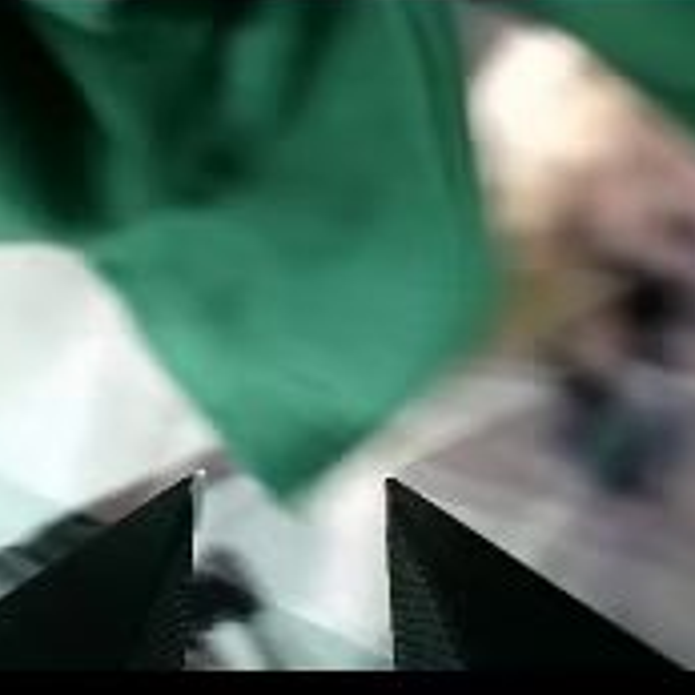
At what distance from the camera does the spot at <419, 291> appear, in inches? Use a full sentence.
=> The spot at <419, 291> is at a depth of 7.3 inches.
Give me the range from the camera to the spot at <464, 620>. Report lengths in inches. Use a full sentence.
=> Seen from the camera, the spot at <464, 620> lies at a depth of 4.6 inches.
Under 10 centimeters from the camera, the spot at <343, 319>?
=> no
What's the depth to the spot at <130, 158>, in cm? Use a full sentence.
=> The depth of the spot at <130, 158> is 22.1 centimeters.
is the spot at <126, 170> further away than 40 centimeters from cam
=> no
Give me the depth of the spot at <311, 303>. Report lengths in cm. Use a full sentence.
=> From the lens, the spot at <311, 303> is about 20.5 centimeters away.
